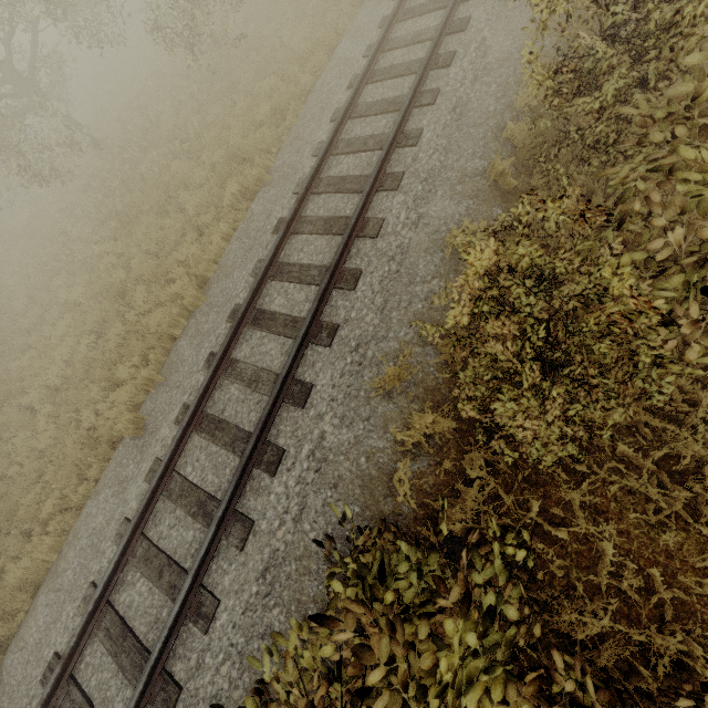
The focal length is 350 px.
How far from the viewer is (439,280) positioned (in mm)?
5410

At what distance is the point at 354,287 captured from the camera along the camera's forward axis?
5793mm

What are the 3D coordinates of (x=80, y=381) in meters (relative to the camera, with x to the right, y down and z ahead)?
(-7.24, 0.72, 9.37)

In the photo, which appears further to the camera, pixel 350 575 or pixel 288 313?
pixel 288 313

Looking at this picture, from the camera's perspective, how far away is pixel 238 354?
21.0 feet

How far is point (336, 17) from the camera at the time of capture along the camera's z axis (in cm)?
1062

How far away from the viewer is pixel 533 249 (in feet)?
6.68

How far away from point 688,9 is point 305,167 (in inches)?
255

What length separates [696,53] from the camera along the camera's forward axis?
2432 mm

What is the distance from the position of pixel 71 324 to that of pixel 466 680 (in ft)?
40.2

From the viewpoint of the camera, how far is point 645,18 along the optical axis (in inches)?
132

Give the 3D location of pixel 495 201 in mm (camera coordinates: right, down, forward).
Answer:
(2275, -2454, 5711)

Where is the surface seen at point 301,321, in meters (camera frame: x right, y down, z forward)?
(-0.89, -0.55, 5.98)

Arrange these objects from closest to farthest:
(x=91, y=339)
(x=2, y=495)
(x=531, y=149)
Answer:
(x=531, y=149), (x=2, y=495), (x=91, y=339)

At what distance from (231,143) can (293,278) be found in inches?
264

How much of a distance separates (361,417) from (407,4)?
10.2 meters

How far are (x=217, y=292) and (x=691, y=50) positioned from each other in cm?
750

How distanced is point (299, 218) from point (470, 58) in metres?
4.60

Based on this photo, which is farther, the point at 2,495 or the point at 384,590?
the point at 2,495

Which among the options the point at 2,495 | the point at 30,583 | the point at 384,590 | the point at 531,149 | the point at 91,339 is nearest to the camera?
the point at 384,590

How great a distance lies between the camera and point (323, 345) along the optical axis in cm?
559

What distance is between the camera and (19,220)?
1557 cm

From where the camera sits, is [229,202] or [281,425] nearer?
[281,425]
